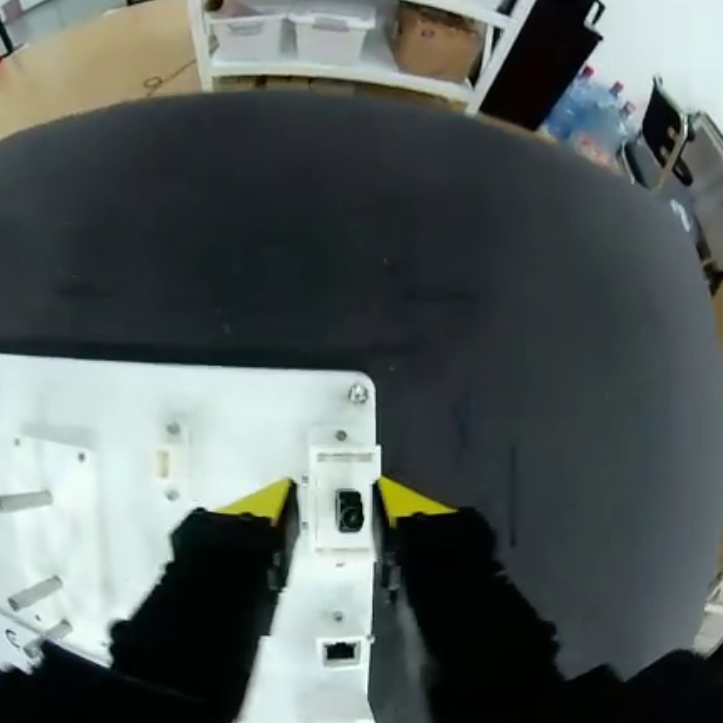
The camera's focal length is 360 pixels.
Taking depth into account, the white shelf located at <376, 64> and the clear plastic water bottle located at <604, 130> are 1072 mm apart.
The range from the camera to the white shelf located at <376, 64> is 1014 mm.
